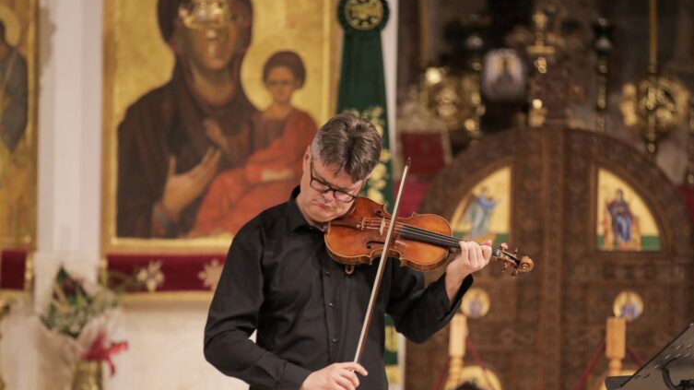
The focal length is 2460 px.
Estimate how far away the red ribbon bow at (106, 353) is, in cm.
1411.5
